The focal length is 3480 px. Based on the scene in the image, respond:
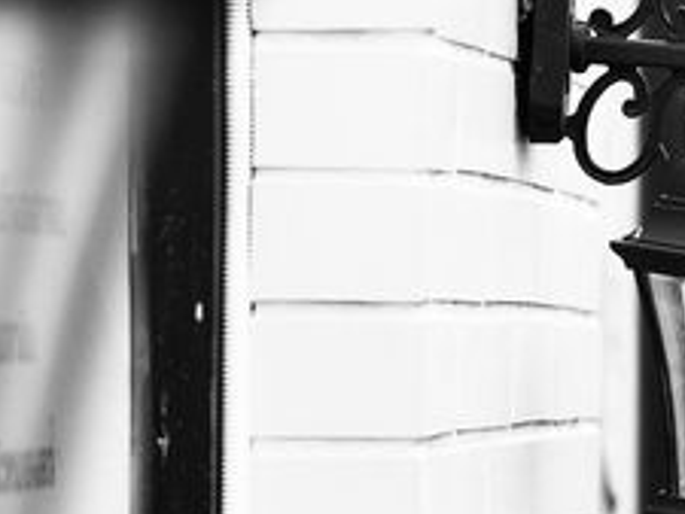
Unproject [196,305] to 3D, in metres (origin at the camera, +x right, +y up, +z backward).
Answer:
(-0.11, -0.04, -2.60)

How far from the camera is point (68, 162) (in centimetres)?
77

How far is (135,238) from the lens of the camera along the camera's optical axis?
2.42 m

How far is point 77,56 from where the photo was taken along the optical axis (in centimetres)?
74

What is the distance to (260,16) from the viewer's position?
2744mm

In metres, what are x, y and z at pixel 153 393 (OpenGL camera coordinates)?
(-0.14, -0.10, -2.56)

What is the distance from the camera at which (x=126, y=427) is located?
245cm

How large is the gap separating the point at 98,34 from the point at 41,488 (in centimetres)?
16

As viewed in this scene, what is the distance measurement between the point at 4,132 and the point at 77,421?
0.29 feet

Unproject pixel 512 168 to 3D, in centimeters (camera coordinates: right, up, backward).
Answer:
(16, 8, -318)

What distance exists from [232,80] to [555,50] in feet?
2.38

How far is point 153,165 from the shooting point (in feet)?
7.46

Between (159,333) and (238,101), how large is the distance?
18 cm

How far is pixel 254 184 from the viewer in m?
2.76

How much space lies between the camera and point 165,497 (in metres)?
2.58

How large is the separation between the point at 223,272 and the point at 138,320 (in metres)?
0.16

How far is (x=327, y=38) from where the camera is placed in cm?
276
